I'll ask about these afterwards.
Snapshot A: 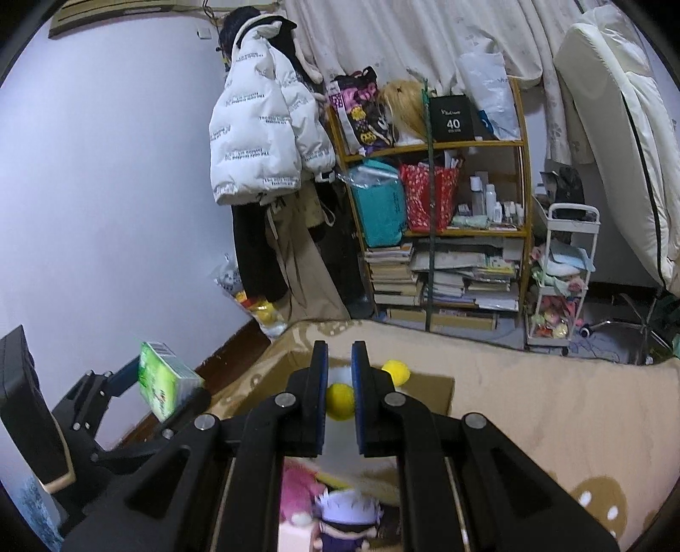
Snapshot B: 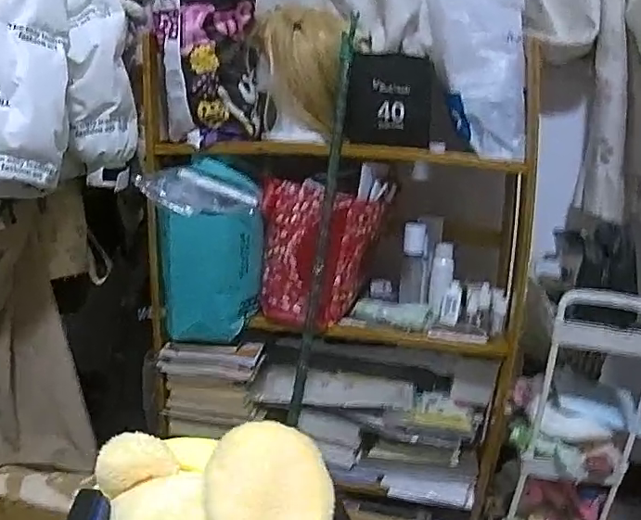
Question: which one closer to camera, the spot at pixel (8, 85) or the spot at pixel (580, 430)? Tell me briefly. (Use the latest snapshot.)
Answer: Looks like the spot at pixel (8, 85).

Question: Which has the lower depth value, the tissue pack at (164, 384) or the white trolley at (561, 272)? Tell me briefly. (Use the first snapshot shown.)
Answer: The tissue pack is nearer.

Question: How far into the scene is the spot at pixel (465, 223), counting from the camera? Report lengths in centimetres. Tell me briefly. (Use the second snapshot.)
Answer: The depth is 119.7 centimeters.

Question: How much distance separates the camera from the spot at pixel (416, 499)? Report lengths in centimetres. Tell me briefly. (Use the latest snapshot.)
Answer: Its depth is about 105.7 centimeters.

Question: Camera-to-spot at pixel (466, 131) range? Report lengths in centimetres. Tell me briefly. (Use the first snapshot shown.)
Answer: Maybe 69.4 centimeters.

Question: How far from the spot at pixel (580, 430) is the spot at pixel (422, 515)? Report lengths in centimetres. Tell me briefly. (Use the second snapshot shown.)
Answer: My estimate is 40.2 centimeters.

